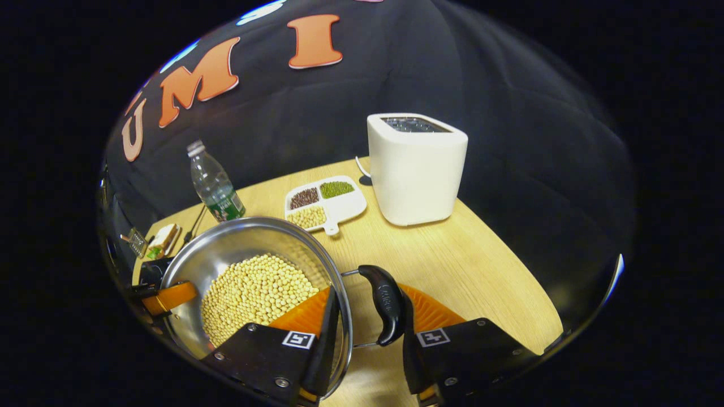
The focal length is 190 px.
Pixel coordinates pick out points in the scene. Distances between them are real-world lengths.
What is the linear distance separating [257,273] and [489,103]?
756mm

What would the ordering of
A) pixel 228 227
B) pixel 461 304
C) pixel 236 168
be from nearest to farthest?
pixel 461 304 → pixel 228 227 → pixel 236 168

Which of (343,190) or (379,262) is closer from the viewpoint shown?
(379,262)

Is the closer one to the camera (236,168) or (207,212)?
(207,212)

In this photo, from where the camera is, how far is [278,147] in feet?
1.569

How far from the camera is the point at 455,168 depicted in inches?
7.90

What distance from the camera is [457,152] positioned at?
0.614 ft

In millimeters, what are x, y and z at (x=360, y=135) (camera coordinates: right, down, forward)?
(-5, -263, 536)

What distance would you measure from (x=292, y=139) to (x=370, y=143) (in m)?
0.289

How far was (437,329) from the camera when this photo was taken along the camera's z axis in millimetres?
64

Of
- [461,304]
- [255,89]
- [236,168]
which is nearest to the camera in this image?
[461,304]

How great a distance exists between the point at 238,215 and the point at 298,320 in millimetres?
238

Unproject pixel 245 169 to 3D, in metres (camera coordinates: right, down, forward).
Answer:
(-0.372, -0.139, 0.481)

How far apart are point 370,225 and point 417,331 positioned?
0.217m

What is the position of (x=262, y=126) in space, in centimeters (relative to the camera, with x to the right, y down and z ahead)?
(-28.9, -26.7, 41.8)

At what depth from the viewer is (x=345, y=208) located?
0.984 ft

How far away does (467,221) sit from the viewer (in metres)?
0.261

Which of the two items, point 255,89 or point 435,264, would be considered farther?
point 255,89

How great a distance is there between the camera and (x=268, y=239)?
0.200 m

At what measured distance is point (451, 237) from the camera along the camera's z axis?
0.791ft

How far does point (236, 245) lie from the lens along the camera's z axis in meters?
0.204

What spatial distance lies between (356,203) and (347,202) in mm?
18

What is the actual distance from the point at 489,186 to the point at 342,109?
0.579 metres
